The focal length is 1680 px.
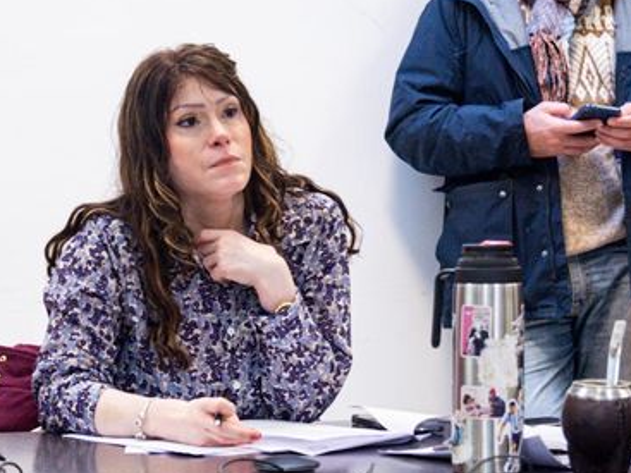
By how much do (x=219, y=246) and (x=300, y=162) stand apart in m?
1.54

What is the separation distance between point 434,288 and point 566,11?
0.80 meters

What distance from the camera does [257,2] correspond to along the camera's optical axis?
13.8 ft

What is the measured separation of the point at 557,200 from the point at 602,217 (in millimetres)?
112

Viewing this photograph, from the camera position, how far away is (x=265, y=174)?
2.83 meters

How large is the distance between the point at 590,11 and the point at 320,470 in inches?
84.2

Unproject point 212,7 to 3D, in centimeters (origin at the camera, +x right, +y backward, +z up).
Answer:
(-26, -416, 56)

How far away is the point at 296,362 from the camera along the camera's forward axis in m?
2.71

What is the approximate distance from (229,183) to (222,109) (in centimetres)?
14

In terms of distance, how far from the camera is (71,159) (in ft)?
13.3

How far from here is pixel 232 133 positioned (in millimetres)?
2752

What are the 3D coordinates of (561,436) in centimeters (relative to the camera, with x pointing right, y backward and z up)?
(34, -233, -28)

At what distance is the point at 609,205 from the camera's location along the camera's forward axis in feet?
12.7

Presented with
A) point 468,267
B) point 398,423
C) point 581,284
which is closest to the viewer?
point 468,267

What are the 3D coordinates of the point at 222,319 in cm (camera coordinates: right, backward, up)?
(-15, -272, -13)

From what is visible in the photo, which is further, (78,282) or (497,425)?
(78,282)

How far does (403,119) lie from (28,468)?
2031mm

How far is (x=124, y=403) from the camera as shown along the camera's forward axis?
242cm

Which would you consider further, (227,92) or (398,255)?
(398,255)

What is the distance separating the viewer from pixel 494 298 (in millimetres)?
2033

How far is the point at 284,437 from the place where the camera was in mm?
2364

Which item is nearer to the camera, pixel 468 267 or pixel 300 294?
pixel 468 267

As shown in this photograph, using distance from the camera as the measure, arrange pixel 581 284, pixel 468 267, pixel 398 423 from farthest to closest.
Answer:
pixel 581 284, pixel 398 423, pixel 468 267
